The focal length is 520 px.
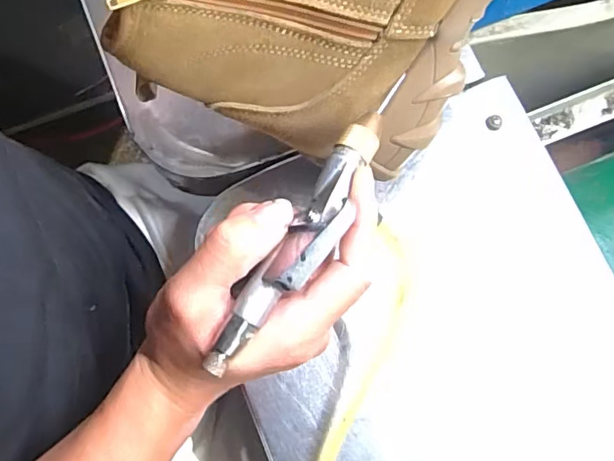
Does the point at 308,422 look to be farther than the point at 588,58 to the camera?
No

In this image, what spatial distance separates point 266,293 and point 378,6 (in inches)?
5.09

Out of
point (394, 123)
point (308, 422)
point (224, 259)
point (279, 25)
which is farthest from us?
point (308, 422)

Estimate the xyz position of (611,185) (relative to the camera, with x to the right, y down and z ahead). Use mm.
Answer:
(216, -32, 368)

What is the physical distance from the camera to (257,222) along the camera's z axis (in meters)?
0.211

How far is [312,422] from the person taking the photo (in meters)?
0.304

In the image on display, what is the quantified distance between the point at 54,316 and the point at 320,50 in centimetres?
18.5

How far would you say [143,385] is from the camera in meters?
0.239

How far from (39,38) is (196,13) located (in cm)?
79.8

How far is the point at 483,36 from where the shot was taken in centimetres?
42.7

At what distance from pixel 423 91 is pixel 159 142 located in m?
0.182

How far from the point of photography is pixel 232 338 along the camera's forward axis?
0.204 m

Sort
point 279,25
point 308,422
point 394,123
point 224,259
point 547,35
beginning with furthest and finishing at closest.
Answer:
point 547,35 > point 308,422 > point 394,123 > point 279,25 > point 224,259

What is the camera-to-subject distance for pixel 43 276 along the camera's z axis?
259 mm

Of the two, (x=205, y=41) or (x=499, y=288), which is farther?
(x=499, y=288)

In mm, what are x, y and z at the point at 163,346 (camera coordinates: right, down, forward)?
(-63, 51, 228)

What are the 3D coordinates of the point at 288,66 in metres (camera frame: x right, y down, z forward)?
(-0.009, -0.077, 0.243)

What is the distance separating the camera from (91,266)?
306 millimetres

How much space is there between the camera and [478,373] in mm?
320

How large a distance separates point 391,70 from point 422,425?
0.680 ft

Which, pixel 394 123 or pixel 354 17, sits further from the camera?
pixel 394 123

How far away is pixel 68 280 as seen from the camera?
28.2cm

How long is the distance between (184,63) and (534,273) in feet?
0.801
